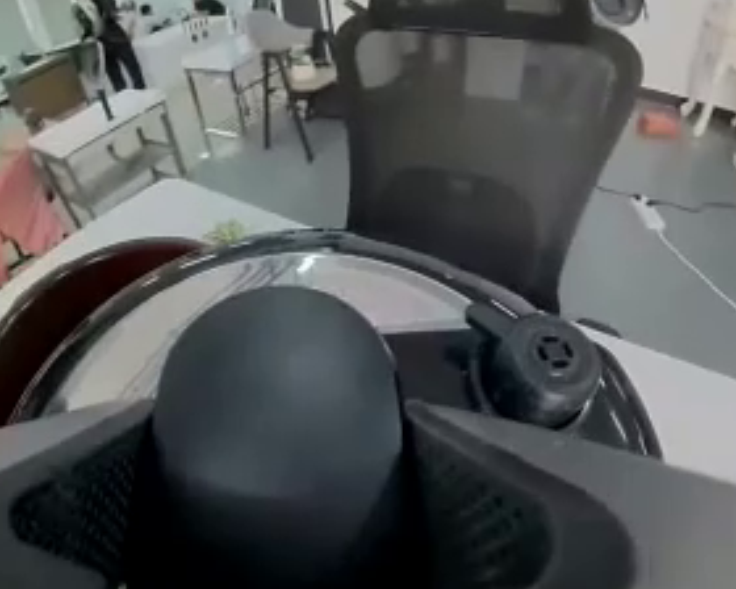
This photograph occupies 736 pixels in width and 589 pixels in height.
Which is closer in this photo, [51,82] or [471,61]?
[471,61]

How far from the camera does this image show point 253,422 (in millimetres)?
94

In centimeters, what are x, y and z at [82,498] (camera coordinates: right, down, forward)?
(-5.9, 4.8, 7.1)

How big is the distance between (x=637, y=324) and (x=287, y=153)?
1.932 metres

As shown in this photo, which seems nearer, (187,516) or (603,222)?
(187,516)

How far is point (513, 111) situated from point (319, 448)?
2.194ft

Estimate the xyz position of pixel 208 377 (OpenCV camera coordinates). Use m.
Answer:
(-0.040, 0.022, 0.097)

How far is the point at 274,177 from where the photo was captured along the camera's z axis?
6.775 ft

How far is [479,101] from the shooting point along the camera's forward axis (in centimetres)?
62.3

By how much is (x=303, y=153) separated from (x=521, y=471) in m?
2.326

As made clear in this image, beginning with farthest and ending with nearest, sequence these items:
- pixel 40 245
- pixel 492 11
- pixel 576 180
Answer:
pixel 40 245, pixel 576 180, pixel 492 11

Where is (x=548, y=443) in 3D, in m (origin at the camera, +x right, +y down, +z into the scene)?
(0.041, 0.034, 0.090)

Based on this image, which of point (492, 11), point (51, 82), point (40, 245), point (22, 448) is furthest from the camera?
point (51, 82)

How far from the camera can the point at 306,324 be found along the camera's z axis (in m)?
0.105

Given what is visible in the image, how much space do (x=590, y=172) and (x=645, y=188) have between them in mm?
1783

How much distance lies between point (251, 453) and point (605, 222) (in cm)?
208.8

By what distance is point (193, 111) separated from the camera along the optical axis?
9.231 feet

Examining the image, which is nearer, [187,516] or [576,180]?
[187,516]

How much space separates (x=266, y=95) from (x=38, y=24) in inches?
200.66

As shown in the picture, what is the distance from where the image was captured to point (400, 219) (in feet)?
2.615

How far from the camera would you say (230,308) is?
0.104m

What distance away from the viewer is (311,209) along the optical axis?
1.868 m

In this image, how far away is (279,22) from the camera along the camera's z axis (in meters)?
1.867
